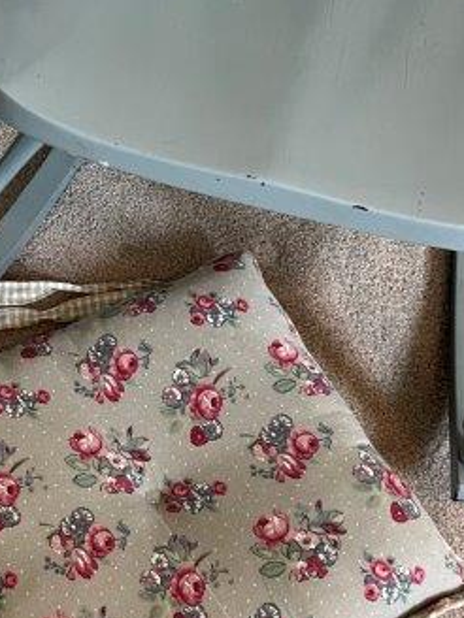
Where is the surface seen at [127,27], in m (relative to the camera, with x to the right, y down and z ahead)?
(-0.08, -0.20, 0.83)

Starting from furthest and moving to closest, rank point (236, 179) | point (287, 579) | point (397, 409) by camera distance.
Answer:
point (397, 409)
point (287, 579)
point (236, 179)

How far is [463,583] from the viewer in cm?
96

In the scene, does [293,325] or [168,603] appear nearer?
[168,603]

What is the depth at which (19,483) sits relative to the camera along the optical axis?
0.96m

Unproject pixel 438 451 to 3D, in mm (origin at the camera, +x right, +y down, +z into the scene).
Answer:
(193, 135, 1101)

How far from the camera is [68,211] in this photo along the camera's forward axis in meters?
1.21

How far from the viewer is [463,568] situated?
3.18 ft

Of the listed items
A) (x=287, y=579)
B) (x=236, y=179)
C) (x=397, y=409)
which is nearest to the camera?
(x=236, y=179)

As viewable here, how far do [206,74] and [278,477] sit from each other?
0.35 m

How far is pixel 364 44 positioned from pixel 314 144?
106mm

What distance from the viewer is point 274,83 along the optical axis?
0.82m

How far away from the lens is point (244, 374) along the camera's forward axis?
103cm

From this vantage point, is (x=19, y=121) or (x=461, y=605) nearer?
(x=19, y=121)

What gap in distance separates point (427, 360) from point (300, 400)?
0.63ft

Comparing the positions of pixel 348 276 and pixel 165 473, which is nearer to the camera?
pixel 165 473

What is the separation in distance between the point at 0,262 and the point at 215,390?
26cm

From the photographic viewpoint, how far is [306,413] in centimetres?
101

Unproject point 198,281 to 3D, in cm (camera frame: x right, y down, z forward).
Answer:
(-3, -3, 109)

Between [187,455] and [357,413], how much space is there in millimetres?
207

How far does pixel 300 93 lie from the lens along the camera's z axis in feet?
2.68

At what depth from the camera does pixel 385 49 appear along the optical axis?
851 mm

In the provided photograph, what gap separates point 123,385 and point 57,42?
33 cm
